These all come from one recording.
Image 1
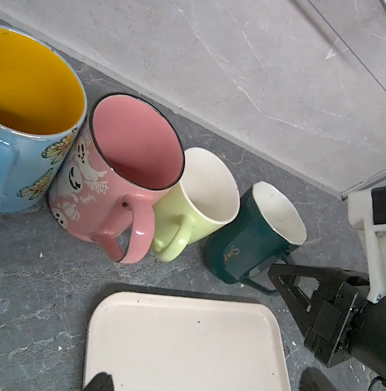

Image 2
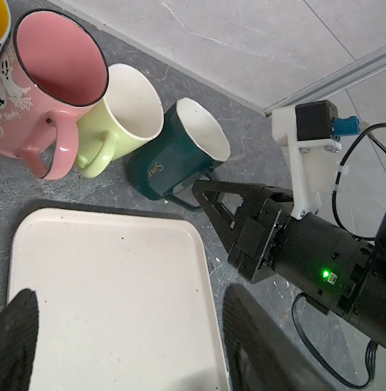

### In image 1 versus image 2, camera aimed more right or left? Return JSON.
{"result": "left"}

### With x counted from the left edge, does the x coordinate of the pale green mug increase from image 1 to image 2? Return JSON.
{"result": "no"}

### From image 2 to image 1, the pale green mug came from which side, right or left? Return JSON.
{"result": "left"}

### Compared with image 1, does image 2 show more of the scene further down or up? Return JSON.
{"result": "down"}

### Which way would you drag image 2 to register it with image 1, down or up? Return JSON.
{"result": "down"}

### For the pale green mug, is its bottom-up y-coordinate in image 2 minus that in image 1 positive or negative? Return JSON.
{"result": "positive"}

